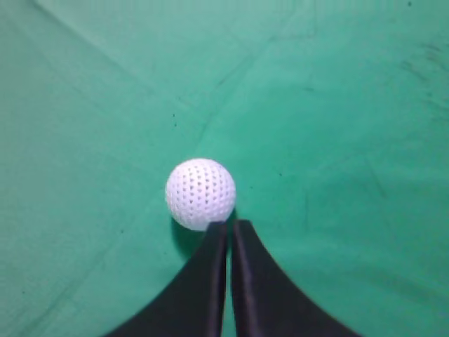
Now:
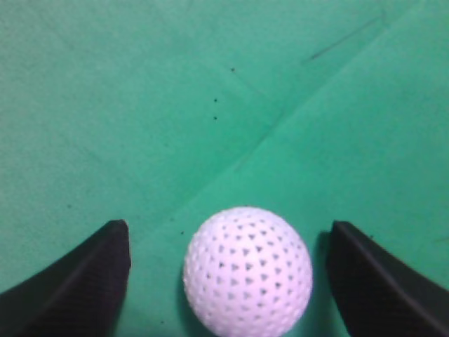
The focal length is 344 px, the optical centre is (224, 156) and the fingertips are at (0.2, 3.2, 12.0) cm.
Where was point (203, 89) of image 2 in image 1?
[166, 112]
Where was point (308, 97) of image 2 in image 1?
[223, 104]
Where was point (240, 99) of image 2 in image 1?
[186, 112]
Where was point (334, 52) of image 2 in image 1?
[232, 78]
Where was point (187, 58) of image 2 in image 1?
[155, 97]
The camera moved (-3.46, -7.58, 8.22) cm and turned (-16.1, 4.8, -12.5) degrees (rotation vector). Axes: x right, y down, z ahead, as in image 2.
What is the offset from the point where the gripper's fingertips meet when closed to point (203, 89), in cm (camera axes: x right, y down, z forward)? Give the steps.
Same point in image 1: (166, 112)
Lens distortion: small
Without the rotation = (166, 112) rotated by (16.1, -4.8, 12.5) degrees = (153, -10)
Parallax in y = -10 - 89 = -99 px
Pixels from centre = -10 - 156 = -166 px
Depth = (focal length × move down - pixels from centre × move ahead) / parallax = (344 × (-7.58) - (-166) × 8.22) / (-99) = (-2607.52 - (-1364.52)) / (-99) = -1243 / (-99) = 12.6 cm
Right of the camera = (x - centre x) × depth / focal length = (203 - 224) × 12.6 / 344 = -0.8 cm
Down from the camera = (y - centre y) × depth / focal length = (89 - 156) × 12.6 / 344 = -2.5 cm
Offset = (right, down, depth) - fingertips = (-0.8, -2.5, 12.6) - (0.2, 3.2, 12.0) = (-1.0, -5.7, 0.6) cm
Between the fingers? no
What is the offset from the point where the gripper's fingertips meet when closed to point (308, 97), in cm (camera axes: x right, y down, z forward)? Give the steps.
Same point in image 1: (223, 104)
Lens distortion: small
Without the rotation = (223, 104) rotated by (16.1, -4.8, 12.5) degrees = (216, -4)
Parallax in y = -4 - 97 = -101 px
Pixels from centre = -4 - 156 = -160 px
Depth = (focal length × move down - pixels from centre × move ahead) / parallax = (344 × (-7.58) - (-160) × 8.22) / (-101) = (-2607.52 - (-1315.2)) / (-101) = -1292.32 / (-101) = 12.8 cm
Right of the camera = (x - centre x) × depth / focal length = (308 - 224) × 12.8 / 344 = 3.1 cm
Down from the camera = (y - centre y) × depth / focal length = (97 - 156) × 12.8 / 344 = -2.2 cm
Offset = (right, down, depth) - fingertips = (3.1, -2.2, 12.8) - (0.2, 3.2, 12.0) = (2.9, -5.4, 0.8) cm
Between the fingers? no
